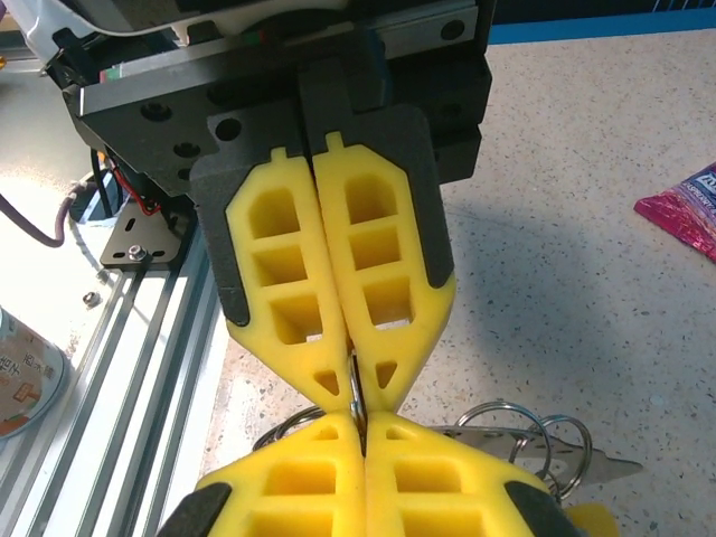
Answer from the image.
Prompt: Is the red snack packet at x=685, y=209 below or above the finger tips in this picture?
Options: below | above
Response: above

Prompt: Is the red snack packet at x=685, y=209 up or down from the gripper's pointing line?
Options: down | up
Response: down

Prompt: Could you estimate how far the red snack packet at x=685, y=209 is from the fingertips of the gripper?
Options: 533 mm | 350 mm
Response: 350 mm

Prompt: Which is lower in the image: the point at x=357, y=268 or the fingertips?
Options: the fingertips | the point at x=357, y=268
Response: the fingertips

